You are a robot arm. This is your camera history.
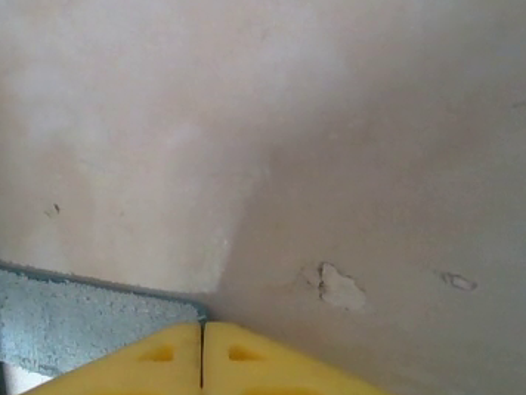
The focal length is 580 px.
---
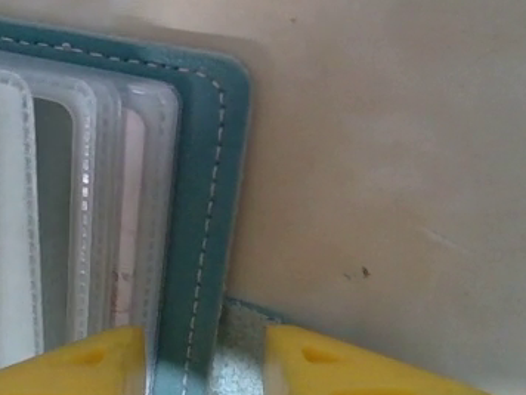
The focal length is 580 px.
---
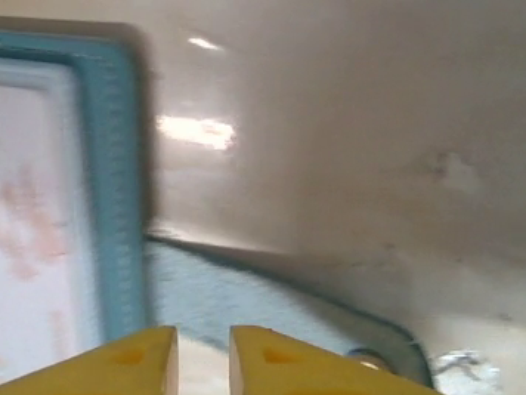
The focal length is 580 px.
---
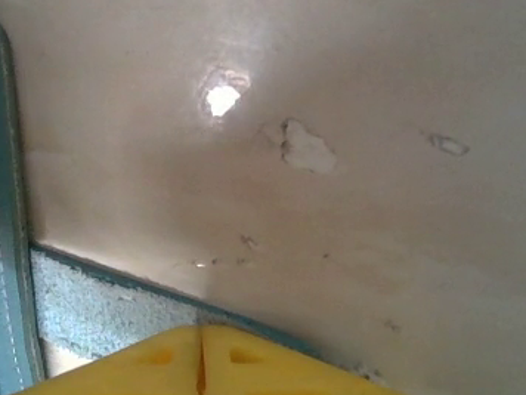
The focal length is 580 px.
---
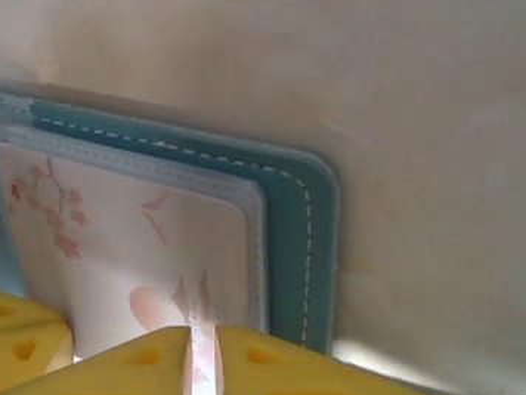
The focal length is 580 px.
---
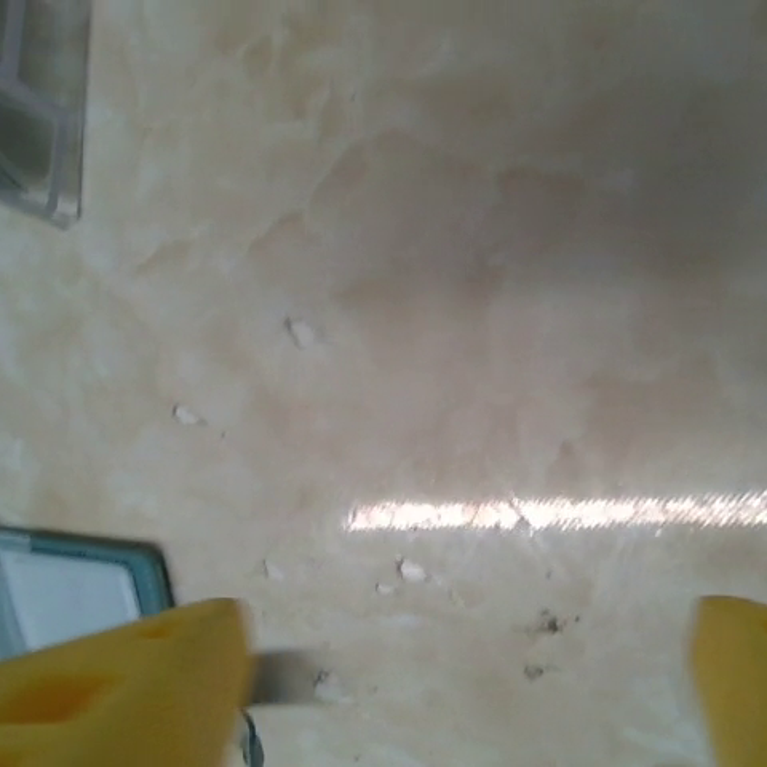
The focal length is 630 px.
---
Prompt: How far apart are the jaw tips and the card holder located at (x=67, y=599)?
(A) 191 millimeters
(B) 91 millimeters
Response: A

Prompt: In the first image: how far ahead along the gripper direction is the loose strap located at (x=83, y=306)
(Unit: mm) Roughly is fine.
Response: 15 millimeters

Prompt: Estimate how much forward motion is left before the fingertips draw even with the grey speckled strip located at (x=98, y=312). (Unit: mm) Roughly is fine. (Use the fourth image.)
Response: 10 millimeters

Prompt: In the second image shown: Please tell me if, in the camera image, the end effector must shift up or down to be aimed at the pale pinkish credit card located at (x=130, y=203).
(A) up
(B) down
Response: A

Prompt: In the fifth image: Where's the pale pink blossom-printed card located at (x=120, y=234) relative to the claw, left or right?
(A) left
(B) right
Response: A

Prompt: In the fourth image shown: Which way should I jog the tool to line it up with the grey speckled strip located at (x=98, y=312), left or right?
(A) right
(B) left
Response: B

